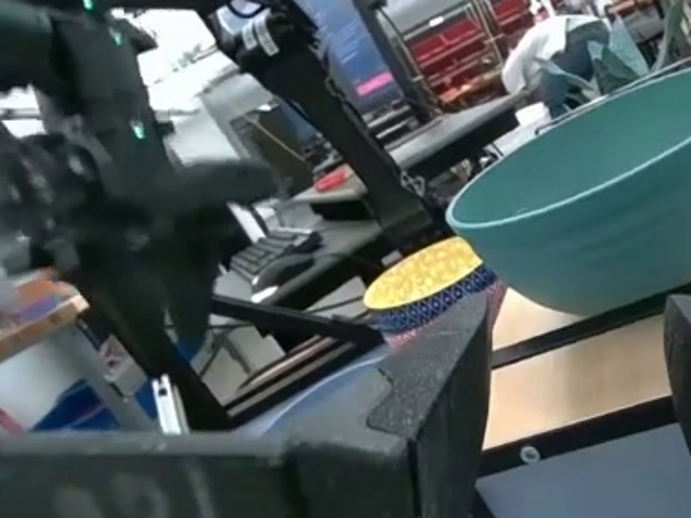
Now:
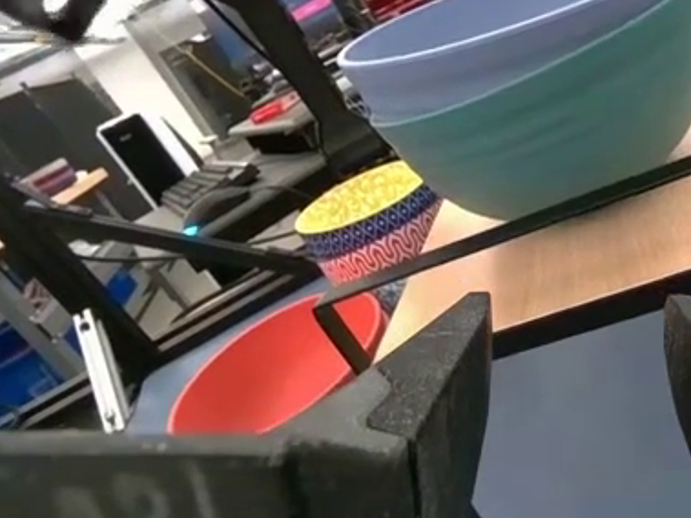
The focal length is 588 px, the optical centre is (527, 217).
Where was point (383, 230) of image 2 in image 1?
[448, 306]
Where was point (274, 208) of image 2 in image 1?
[335, 275]
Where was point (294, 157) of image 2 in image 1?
[353, 224]
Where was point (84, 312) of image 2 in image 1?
[162, 378]
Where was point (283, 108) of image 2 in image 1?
[345, 177]
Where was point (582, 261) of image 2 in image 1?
[653, 353]
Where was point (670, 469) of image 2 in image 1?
out of view
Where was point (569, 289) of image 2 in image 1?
[642, 381]
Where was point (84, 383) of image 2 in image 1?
hidden
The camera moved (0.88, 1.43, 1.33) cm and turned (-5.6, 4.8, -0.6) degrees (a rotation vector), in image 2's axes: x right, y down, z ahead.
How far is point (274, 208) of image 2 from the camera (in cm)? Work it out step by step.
Match in image 1: (335, 275)
Lens distortion: small
With the camera's turn undone = (335, 275) rotated by (5.6, -4.8, 0.6) degrees = (280, 216)
Shift in y = 216 − 208 = 8 px, too small to triangulate
Depth by eye ≈ 118.6 cm
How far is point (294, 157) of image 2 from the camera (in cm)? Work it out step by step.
Match in image 1: (353, 224)
Lens distortion: small
With the camera's turn undone = (353, 224) rotated by (5.6, -4.8, 0.6) degrees = (297, 164)
Shift in y = 164 − 157 = 7 px, too small to triangulate
Depth by eye ≈ 137.5 cm
